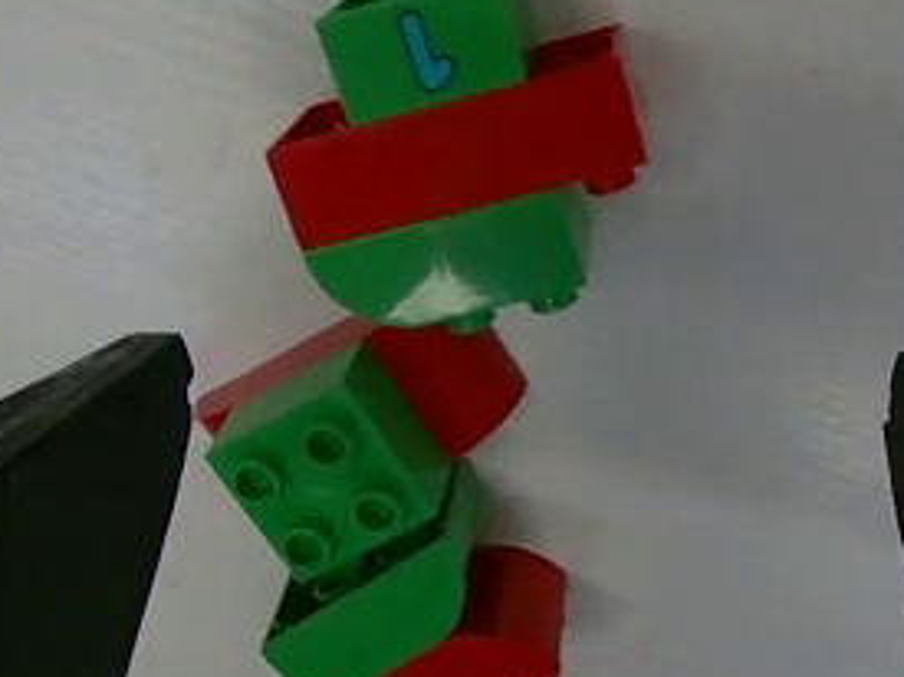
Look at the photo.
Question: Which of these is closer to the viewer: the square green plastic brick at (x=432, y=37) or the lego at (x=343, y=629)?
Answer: square green plastic brick

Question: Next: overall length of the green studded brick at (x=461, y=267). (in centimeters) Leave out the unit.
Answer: 5

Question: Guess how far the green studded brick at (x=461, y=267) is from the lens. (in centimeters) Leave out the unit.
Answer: 23

